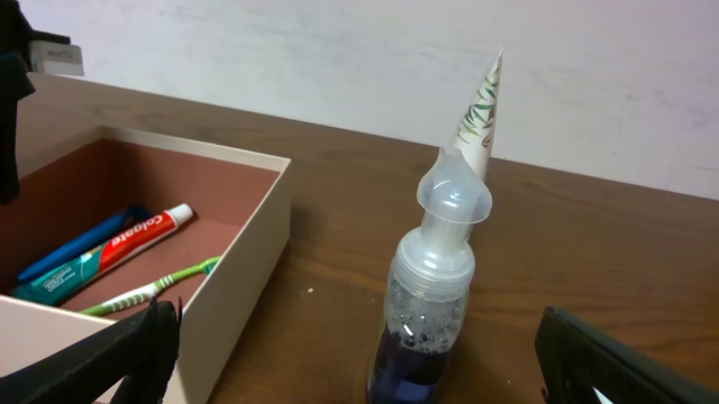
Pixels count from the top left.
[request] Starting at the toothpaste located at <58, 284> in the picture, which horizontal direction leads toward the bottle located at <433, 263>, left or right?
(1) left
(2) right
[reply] 2
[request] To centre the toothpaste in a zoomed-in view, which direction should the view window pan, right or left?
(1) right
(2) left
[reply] 2
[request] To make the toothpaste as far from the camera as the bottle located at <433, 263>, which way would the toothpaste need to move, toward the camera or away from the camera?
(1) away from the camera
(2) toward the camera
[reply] 2
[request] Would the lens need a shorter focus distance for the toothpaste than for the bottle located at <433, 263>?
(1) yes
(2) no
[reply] 2
